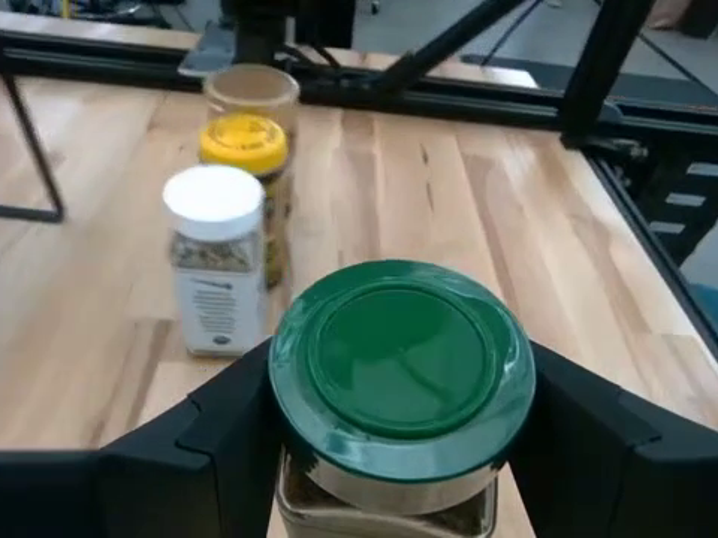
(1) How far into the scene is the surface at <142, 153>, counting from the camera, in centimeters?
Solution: 43.1 cm
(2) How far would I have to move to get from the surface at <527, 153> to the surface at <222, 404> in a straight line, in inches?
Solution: 20.4 in
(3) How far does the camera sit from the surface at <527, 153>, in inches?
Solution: 20.7 in
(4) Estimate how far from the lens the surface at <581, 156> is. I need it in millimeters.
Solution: 539 mm
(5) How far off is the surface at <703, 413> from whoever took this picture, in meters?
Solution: 0.305 m
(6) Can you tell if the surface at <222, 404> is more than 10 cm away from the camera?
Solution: No
